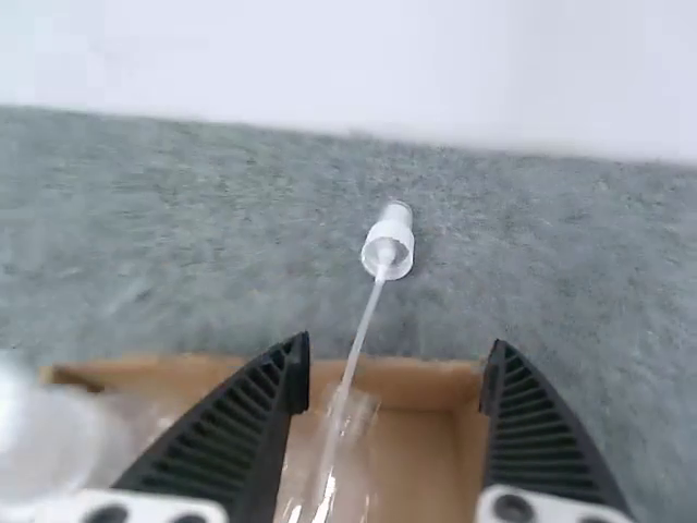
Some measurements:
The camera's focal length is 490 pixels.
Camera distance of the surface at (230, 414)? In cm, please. That's 10 cm.
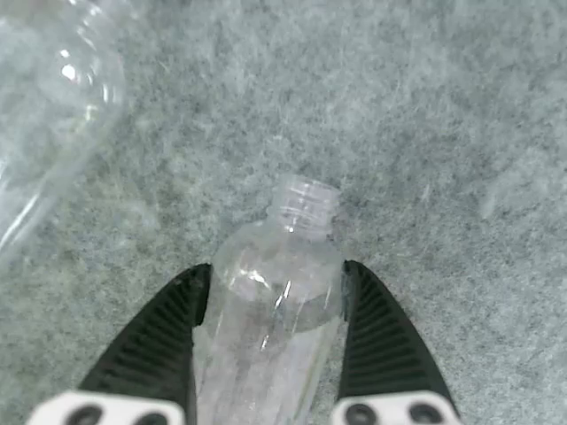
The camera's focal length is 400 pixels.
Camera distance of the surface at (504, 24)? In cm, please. That's 12 cm.
